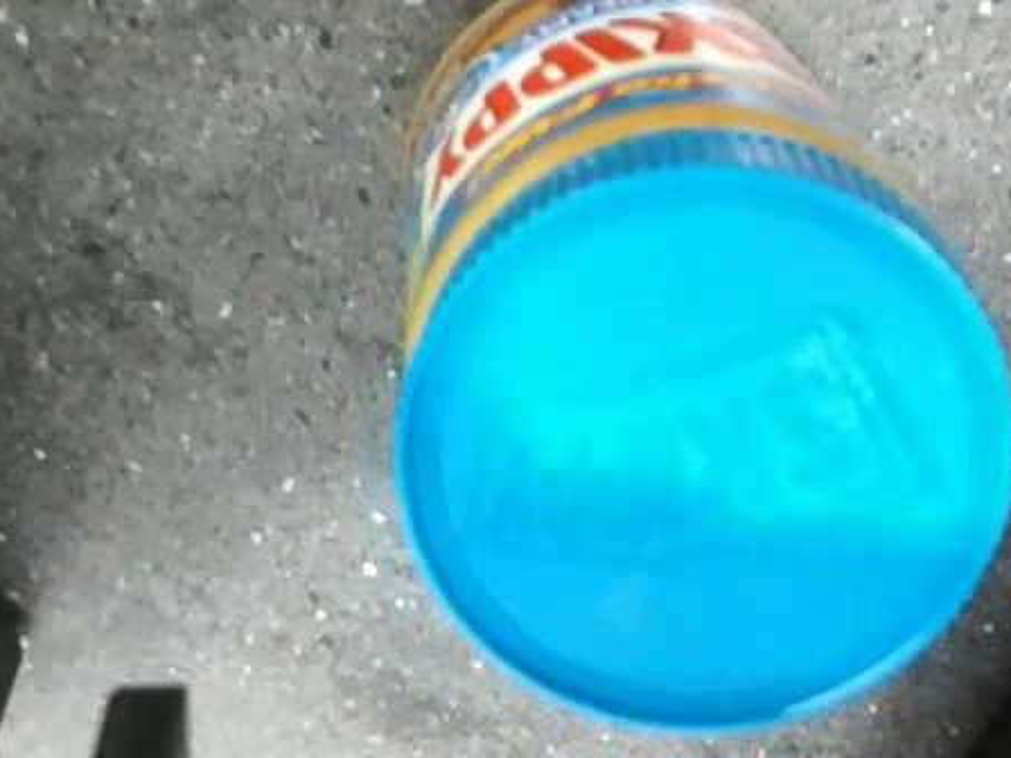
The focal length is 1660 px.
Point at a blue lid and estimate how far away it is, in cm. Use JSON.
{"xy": [711, 398], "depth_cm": 18.0}
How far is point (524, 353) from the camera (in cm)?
18.1
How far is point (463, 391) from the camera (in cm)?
18.3
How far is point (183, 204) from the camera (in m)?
0.32
